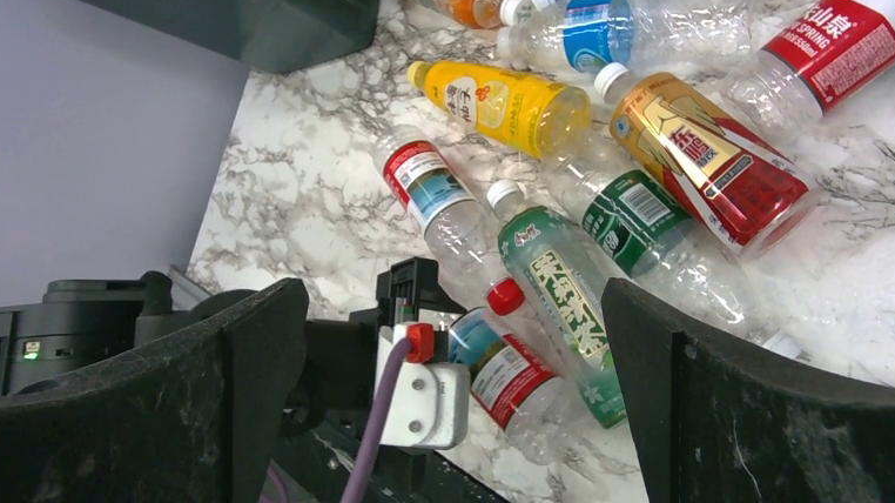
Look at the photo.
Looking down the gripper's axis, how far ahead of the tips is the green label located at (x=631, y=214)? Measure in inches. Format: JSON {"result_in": 6.1}
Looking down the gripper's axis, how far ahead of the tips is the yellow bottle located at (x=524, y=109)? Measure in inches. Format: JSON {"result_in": 10.2}
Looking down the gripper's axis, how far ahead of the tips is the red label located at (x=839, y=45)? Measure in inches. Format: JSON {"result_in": 7.9}
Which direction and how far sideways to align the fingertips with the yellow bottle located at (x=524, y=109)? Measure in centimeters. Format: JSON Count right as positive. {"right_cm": 5.1}
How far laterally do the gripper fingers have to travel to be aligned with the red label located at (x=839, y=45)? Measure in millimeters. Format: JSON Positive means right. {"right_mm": 235}
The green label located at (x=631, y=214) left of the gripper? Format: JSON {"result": false}
